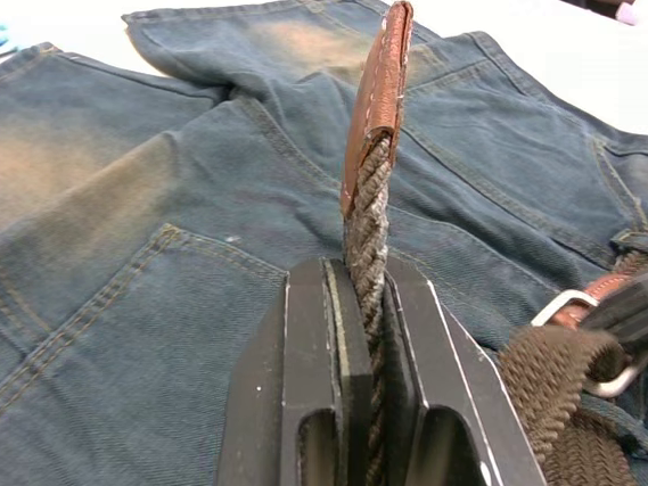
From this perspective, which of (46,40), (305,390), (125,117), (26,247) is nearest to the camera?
(305,390)

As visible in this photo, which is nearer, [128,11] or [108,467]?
[108,467]

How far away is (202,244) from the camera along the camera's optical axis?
0.250 meters

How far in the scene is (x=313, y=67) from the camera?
0.396m

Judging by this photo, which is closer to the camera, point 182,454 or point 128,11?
point 182,454

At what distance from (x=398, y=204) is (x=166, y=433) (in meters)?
0.181

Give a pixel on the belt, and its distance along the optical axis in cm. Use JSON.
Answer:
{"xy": [367, 223], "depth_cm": 7.5}

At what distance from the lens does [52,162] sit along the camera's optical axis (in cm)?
28.2

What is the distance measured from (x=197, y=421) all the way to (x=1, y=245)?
0.140 metres

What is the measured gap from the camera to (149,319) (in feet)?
0.704

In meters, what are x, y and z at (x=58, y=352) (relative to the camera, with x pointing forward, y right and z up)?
(0.198, -0.119, -0.049)

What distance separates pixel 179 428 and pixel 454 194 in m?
0.212

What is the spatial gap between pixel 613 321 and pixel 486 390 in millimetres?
177

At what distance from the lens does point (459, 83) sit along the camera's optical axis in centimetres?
40.2

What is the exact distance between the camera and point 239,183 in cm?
28.7

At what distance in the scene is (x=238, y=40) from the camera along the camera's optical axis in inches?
16.38

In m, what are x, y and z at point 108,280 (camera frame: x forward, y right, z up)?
(0.227, -0.110, -0.019)

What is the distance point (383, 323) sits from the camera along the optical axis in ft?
0.233
